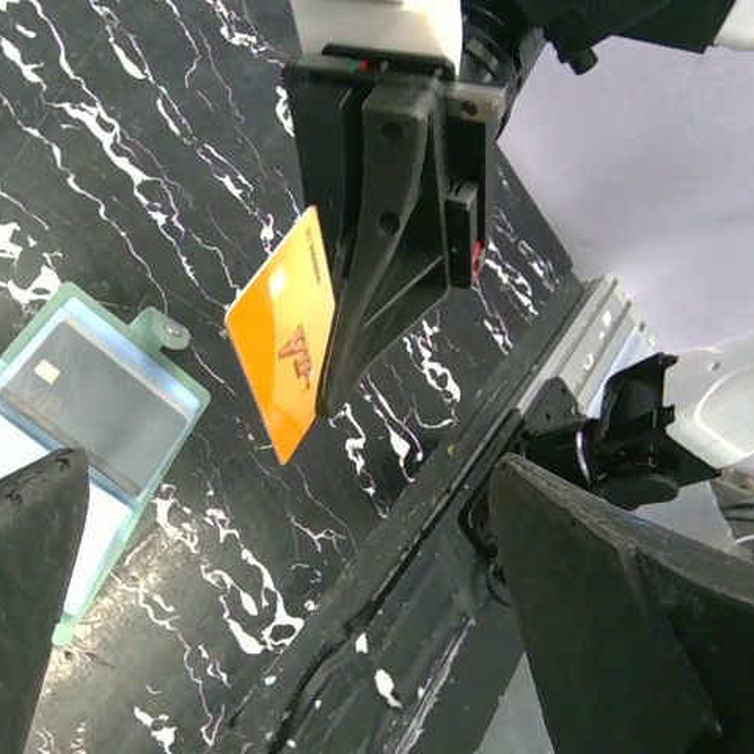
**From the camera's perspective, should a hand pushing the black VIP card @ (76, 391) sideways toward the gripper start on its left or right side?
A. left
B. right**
A. left

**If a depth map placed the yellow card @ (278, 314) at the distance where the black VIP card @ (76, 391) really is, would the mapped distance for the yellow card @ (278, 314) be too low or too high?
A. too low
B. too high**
B. too high

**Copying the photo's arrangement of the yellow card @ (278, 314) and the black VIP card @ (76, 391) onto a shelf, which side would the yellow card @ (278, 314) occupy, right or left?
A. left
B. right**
B. right

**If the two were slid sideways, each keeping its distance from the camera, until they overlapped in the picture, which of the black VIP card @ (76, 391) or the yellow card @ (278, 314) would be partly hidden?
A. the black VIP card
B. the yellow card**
A. the black VIP card

